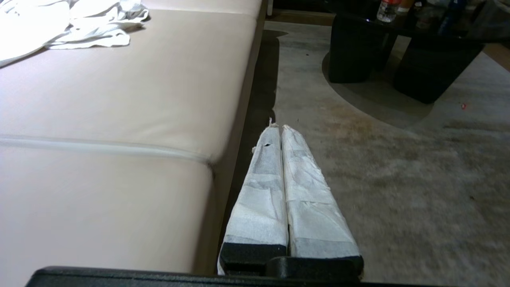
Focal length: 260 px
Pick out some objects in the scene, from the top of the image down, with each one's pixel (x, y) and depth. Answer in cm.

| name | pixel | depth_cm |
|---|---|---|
| white cloth | [28, 26] | 68.2 |
| black coffee table | [445, 40] | 91.1 |
| gray rug | [422, 191] | 92.9 |

